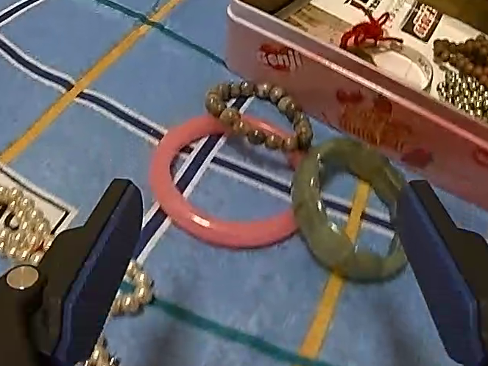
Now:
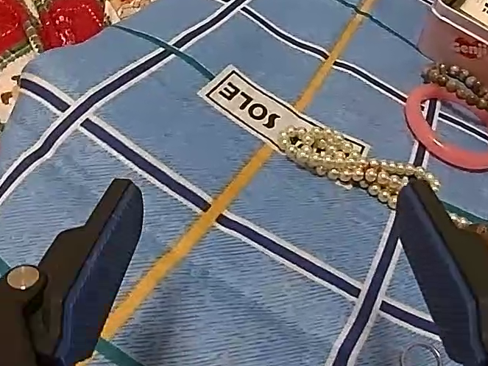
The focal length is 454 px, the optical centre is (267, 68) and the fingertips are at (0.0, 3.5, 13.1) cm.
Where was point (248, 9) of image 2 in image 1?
out of view
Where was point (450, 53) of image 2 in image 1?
[257, 66]
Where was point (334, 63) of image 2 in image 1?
[78, 95]
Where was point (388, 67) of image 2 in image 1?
[157, 93]
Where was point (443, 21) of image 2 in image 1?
[242, 25]
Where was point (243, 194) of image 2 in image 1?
out of view
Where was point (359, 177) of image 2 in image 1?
[24, 257]
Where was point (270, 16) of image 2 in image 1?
[20, 41]
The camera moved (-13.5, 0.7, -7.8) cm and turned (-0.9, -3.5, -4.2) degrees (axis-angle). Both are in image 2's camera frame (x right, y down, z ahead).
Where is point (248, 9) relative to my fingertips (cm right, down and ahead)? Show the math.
In image 1: out of view, so can't triangulate
Depth: about 32.9 cm
Right of the camera = (x - centre x) * depth / focal length = (248 - 267) * 32.9 / 454 = -1.4 cm
Down from the camera = (y - centre y) * depth / focal length = (9 - 68) * 32.9 / 454 = -4.3 cm
Offset = (right, down, depth) - fingertips = (-1.4, -4.3, 32.9) - (0.0, 3.5, 13.1) = (-1.4, -7.8, 19.8) cm
Between the fingers? no
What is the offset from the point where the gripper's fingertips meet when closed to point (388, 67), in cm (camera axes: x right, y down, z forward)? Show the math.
In image 1: (157, 93)
Lens distortion: small
Corrected for the turn = (157, 93) rotated by (0.9, 3.5, 4.2) degrees = (185, 79)
Shift in x = 185 - 388 = -203 px
Pixels from centre = 185 - 267 = -82 px
Depth = (focal length * move right - pixels from centre * move ahead) / shift = (454 * (-13.5) - (-82) * (-7.8)) / (-203) = (-6129 - 639.6) / (-203) = -6768.6 / (-203) = 33.3 cm
Right of the camera: about 9.1 cm
Down from the camera: about -0.1 cm
Offset = (right, down, depth) - fingertips = (9.1, -0.1, 33.3) - (0.0, 3.5, 13.1) = (9.1, -3.6, 20.2) cm
Between the fingers? no
